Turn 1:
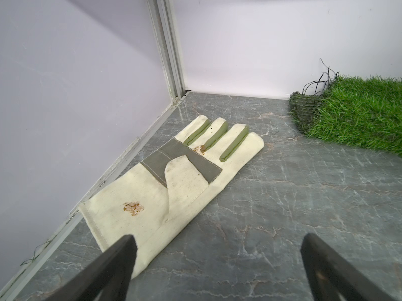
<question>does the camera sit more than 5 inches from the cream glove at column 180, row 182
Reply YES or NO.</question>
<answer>YES</answer>
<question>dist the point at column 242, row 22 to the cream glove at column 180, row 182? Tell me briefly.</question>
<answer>Roughly 13.6 inches in a straight line.</answer>
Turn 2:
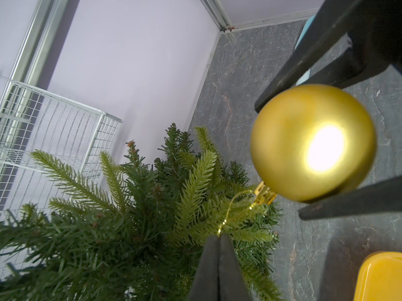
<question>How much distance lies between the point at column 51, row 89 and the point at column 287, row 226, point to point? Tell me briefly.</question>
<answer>I'd say 22.2 inches.</answer>
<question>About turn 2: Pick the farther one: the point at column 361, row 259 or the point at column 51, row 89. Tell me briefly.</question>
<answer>The point at column 51, row 89 is further away.</answer>
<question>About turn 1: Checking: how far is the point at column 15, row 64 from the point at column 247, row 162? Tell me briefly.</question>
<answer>~12.2 inches</answer>
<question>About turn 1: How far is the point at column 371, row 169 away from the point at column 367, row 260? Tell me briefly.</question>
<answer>I get 5.0 inches.</answer>
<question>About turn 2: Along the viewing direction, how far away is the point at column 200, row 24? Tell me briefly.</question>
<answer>I'd say 23.0 inches.</answer>
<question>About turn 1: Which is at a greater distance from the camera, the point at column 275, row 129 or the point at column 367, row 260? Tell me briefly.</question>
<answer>The point at column 275, row 129, I'd say.</answer>
